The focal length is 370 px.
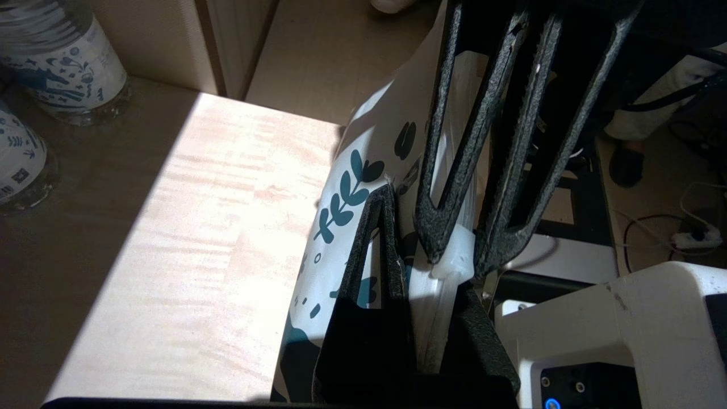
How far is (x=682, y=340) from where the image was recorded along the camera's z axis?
18.9 cm

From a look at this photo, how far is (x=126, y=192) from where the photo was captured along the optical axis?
29.2cm

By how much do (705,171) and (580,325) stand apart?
187.8 centimetres

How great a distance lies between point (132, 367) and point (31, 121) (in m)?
0.225

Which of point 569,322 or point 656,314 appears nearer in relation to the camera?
point 656,314

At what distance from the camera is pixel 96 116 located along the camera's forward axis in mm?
302

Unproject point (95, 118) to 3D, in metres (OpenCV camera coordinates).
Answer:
(-0.223, -0.077, 0.303)

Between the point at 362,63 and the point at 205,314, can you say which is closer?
the point at 205,314

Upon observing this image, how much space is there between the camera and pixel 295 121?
13.71 inches

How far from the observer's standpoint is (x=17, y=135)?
0.241 meters

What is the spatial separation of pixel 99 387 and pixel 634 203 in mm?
1714

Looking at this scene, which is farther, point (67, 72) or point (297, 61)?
point (297, 61)

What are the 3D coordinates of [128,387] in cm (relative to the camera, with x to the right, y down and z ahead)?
(-15.2, 11.4, 23.6)

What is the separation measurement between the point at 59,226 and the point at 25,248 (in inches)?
0.94

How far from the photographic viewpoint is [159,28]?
0.286m

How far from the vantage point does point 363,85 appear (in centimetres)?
143.9

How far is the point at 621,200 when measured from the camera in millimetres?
1420
